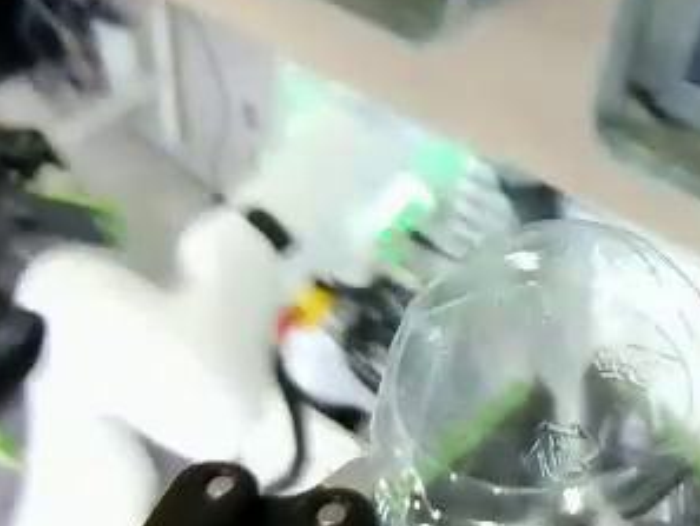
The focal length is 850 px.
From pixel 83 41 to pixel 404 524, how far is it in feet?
8.788

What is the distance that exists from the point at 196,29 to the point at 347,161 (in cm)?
158.4

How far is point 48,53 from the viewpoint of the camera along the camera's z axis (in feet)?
8.818

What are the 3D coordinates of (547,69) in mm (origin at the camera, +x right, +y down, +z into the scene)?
(132, -130, 564)

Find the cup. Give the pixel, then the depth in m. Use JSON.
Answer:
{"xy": [552, 416], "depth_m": 0.113}

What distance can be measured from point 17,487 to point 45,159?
1.595ft

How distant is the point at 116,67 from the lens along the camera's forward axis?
96.81 inches

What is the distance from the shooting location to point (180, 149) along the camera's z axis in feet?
8.754

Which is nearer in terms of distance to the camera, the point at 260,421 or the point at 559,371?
the point at 559,371

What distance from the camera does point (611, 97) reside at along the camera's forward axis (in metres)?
0.475

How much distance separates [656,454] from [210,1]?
69.7cm

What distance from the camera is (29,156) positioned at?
0.338 meters

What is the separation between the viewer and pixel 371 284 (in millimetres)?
1044

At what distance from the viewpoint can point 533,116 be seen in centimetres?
59.5

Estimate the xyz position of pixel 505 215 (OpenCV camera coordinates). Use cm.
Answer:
(15.3, -4.6, 84.9)

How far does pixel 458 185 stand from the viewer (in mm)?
867

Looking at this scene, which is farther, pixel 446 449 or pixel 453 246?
pixel 453 246

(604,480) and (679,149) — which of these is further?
(679,149)
